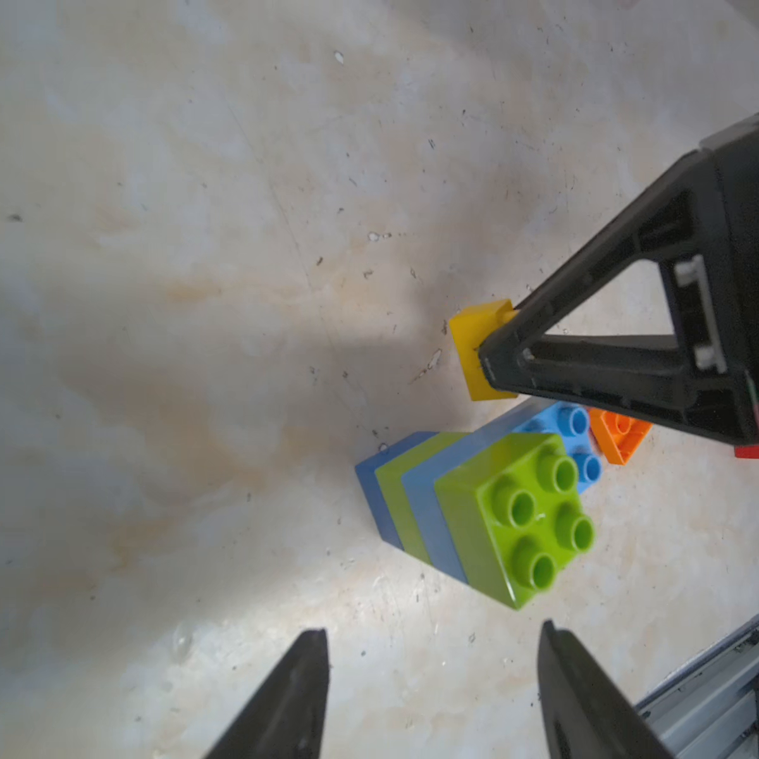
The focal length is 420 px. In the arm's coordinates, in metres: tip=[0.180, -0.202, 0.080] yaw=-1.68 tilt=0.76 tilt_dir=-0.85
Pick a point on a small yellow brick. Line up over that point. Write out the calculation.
Small yellow brick: pixel (479, 358)
Going straight down, the gripper lands at: (320, 564)
Error right in the picture: about 0.041 m
Error up in the picture: about 0.067 m
Picture right, in the arm's axes = (cos(yaw), sin(yaw)) = (cos(-1.68), sin(-1.68)) = (-0.109, -0.994)
Picture up, in the arm's axes = (-sin(yaw), cos(yaw)) = (0.994, -0.109)
Move = error right * picture right + error up * picture up = 0.041 * (-0.109, -0.994) + 0.067 * (0.994, -0.109) = (0.062, -0.048) m
Target = tip + move = (0.180, -0.202) + (0.062, -0.048) = (0.242, -0.250) m
Distance to move = sqrt(0.062^2 + (-0.048)^2) = 0.078 m
Lined up to begin with (within 0.02 m)? 0.078 >= 0.02, so no
